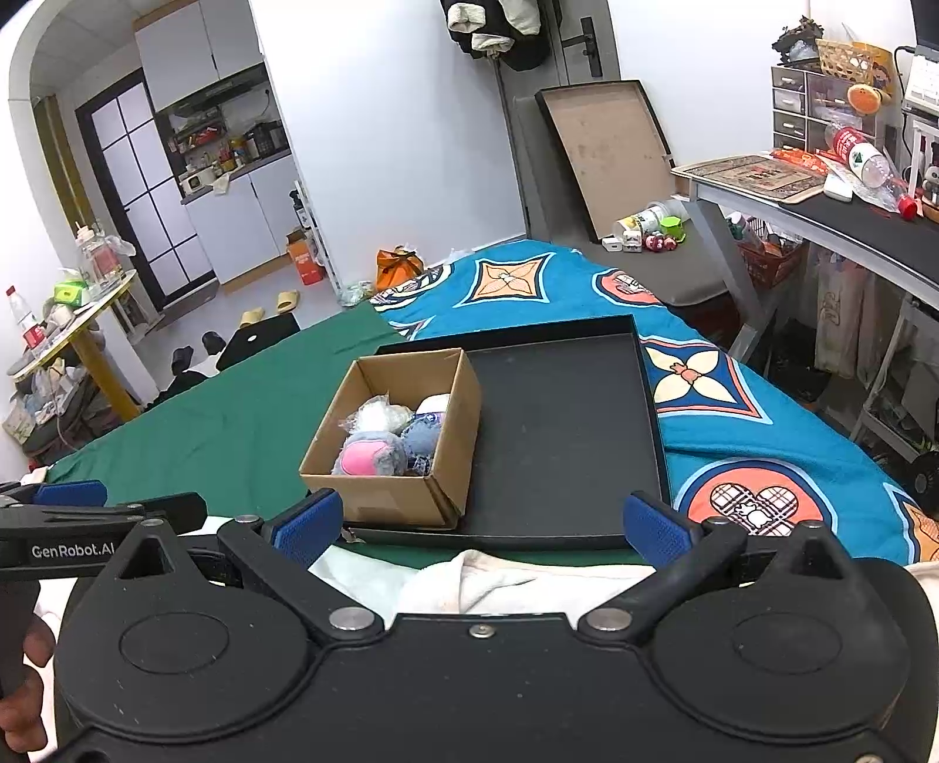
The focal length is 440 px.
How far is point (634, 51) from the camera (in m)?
0.925
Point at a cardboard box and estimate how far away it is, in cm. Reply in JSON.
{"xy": [387, 499], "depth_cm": 42.5}
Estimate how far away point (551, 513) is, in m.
0.455
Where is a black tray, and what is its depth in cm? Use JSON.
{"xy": [563, 422], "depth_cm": 55.0}
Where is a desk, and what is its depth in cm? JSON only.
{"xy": [821, 211], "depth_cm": 38.3}
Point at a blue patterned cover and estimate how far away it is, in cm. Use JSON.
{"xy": [762, 434], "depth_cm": 45.3}
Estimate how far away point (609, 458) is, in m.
0.493
